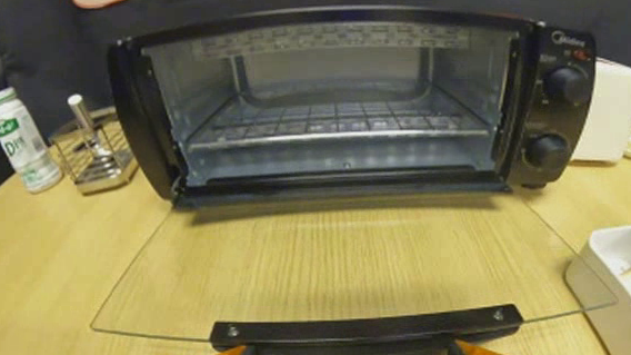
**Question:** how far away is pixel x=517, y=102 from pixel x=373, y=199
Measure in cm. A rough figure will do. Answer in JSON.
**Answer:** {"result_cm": 15}

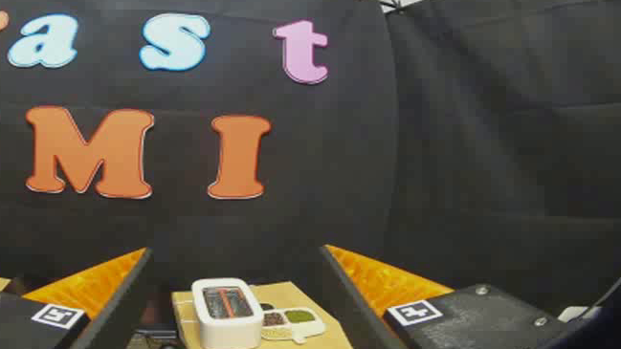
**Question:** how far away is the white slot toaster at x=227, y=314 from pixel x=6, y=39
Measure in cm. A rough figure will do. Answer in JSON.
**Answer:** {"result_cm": 104}

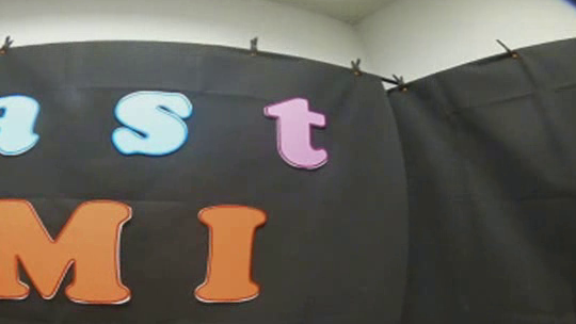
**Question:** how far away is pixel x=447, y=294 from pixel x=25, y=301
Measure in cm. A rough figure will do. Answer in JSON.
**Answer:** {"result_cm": 113}

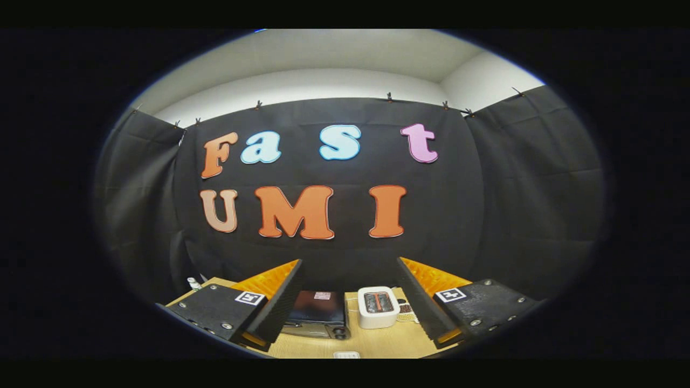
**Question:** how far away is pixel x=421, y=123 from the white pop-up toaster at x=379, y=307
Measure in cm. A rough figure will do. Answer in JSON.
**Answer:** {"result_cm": 98}

